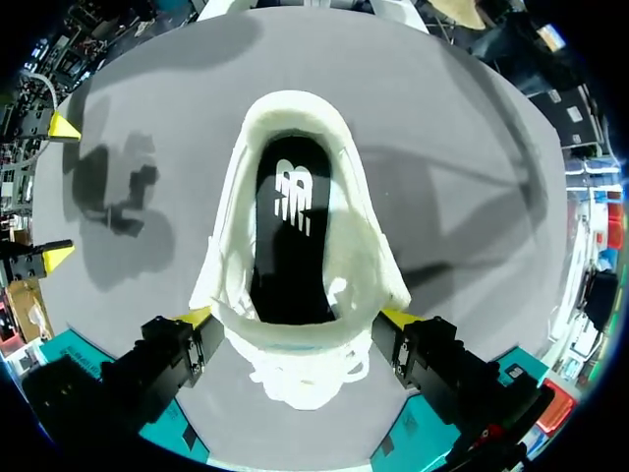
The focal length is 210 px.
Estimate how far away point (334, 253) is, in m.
0.159
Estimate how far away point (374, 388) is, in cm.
22.9
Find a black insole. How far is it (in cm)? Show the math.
Position in the image: (293, 231)
Opposite edges: (257, 231), (326, 230)
Apparent size = √((326 − 257)² + (231 − 230)²) = 69 px
Actual size ≈ 5.6 cm
Depth = focal length × actual size ÷ apparent size = 210 × 5.6 ÷ 69 = 17.0 cm
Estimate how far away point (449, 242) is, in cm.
21.2
